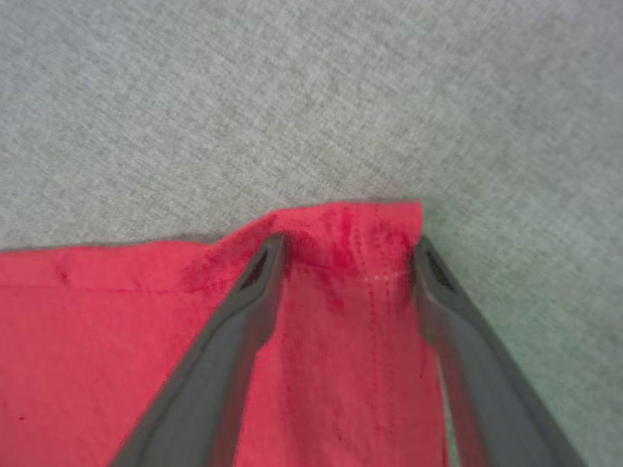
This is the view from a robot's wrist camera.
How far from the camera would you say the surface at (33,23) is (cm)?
10.7 centimeters
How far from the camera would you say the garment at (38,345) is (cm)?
13.4 centimeters
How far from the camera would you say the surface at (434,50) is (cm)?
8.5 centimeters
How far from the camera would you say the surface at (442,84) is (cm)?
8.6 centimeters
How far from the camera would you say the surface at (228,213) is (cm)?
10.6 centimeters
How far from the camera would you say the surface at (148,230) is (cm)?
11.2 centimeters
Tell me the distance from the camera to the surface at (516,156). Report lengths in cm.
8.5 centimeters
